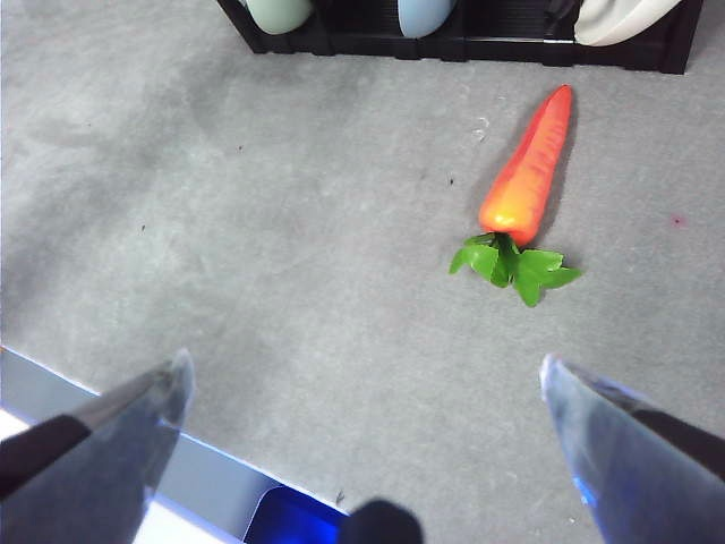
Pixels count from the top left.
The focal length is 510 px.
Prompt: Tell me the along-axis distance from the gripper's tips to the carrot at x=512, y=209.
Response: 21.7 cm.

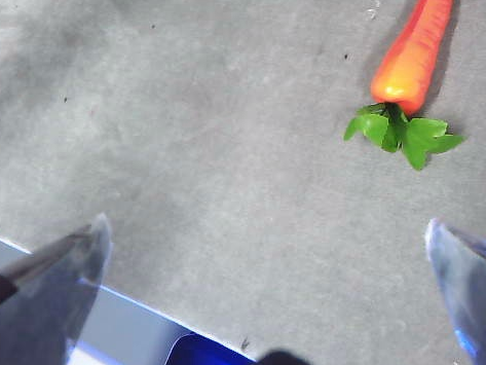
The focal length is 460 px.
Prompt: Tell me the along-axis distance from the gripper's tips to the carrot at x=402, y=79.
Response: 21.8 cm.

